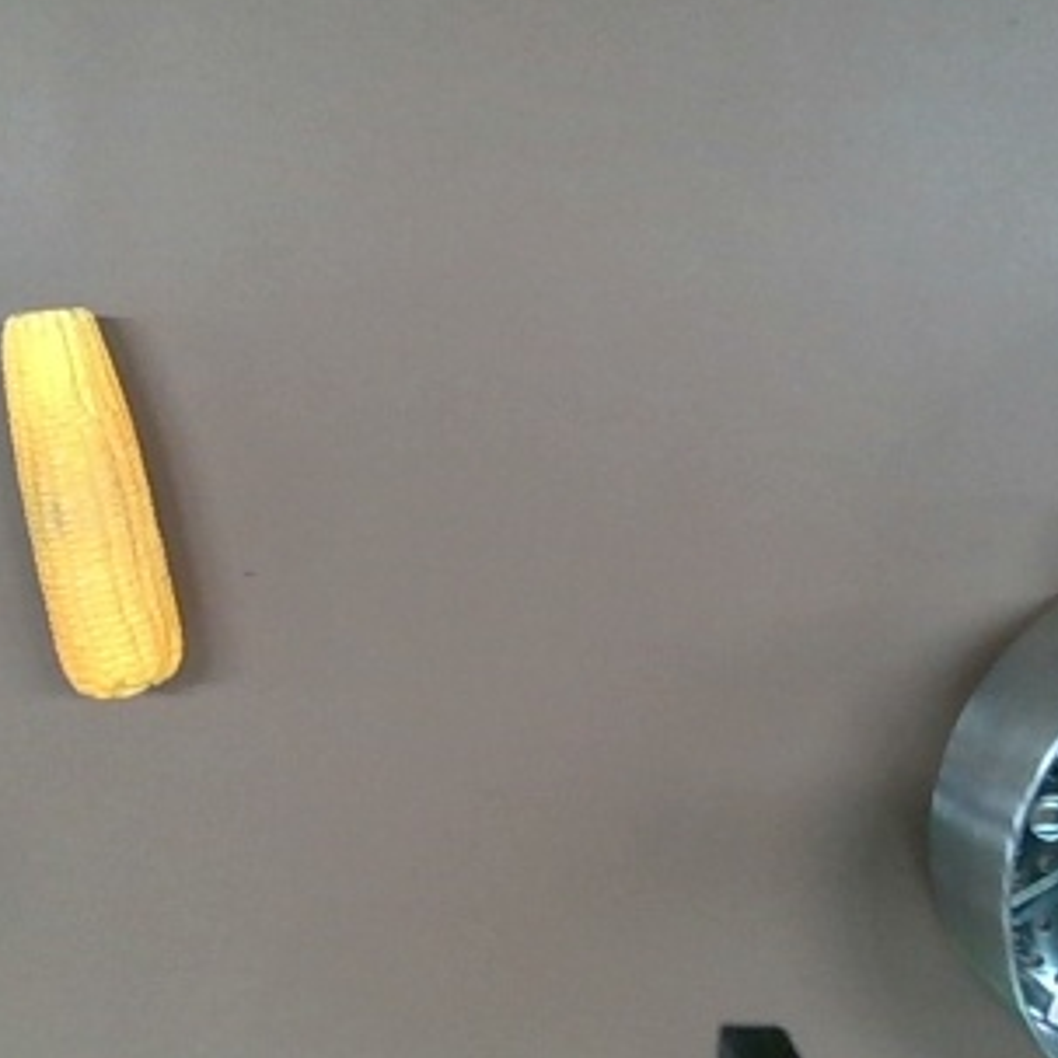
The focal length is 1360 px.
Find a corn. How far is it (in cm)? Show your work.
Position in the image: (89, 508)
Endpoints: (43, 312), (131, 693)
Size in pixels = √((131 - 43)² + (693 - 312)²) = 391 px
Real size ≈ 15.1 cm
Distance from the camera = focal length × real size / size in pixels = 1360 × 15.1 / 391 = 52.5 cm
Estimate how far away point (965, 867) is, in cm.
54.5
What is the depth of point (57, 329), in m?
0.52
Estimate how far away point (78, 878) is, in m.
0.58
